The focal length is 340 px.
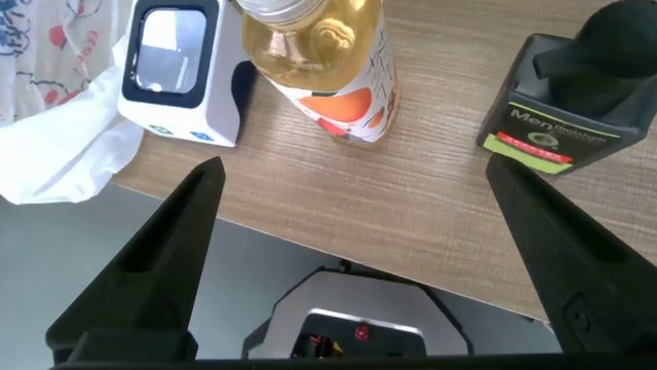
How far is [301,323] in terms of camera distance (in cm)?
77.0

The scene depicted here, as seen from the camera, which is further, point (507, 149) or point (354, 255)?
point (354, 255)

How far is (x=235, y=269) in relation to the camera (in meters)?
1.071

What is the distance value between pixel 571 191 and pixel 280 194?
0.713 ft

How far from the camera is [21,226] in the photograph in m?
1.354

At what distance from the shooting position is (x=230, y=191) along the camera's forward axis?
0.305 m

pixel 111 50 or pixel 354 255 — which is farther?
pixel 111 50

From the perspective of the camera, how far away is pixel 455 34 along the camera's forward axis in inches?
10.81

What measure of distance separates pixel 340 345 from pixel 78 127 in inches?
26.23

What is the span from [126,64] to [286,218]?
0.189 m

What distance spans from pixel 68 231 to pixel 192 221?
1.546m

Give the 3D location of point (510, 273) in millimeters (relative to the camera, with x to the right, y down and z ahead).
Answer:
(127, 62, 232)

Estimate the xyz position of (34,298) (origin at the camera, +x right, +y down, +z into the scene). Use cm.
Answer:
(-110.1, 43.0, 125.4)

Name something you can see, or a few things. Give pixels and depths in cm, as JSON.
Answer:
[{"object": "dark container", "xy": [576, 98], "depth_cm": 14.2}]

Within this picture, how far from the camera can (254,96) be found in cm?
31.4

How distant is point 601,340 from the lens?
0.069 metres

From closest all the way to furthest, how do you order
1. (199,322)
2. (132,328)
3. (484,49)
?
(132,328) < (484,49) < (199,322)

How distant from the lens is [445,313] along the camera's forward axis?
0.696m
